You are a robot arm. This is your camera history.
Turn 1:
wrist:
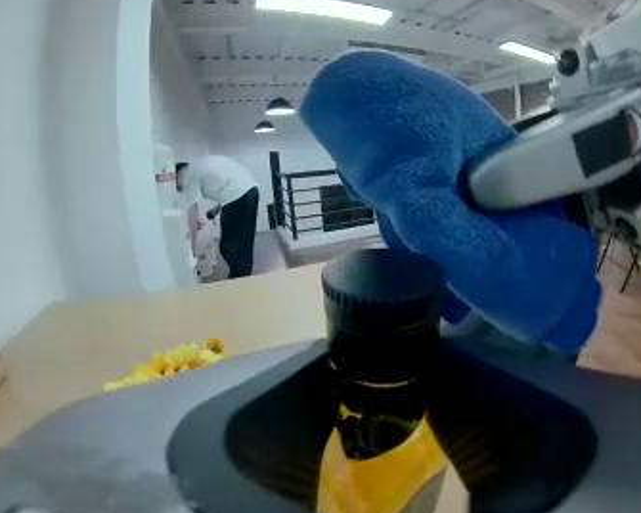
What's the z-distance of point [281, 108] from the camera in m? roughly 4.27 meters
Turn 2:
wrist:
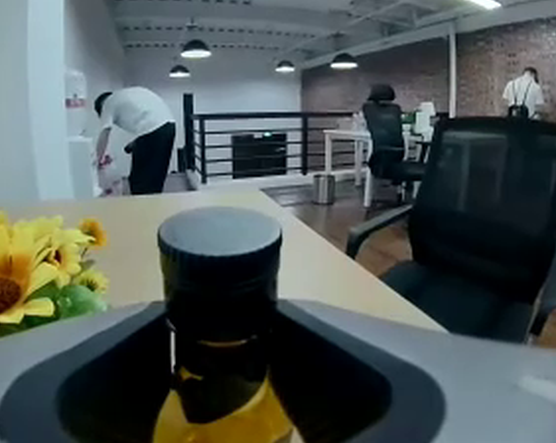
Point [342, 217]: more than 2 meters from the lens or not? yes
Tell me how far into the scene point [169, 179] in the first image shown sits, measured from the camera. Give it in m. roughly 1.90 meters
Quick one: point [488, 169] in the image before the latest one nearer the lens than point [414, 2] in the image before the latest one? yes
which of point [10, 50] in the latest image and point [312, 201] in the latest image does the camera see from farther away point [312, 201] in the latest image
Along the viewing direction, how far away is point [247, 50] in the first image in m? roughly 3.91 meters
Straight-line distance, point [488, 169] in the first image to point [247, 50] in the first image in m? roughly 5.16 meters
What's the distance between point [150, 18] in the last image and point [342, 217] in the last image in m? roughly 4.24 meters
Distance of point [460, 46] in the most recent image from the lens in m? roughly 4.21 meters
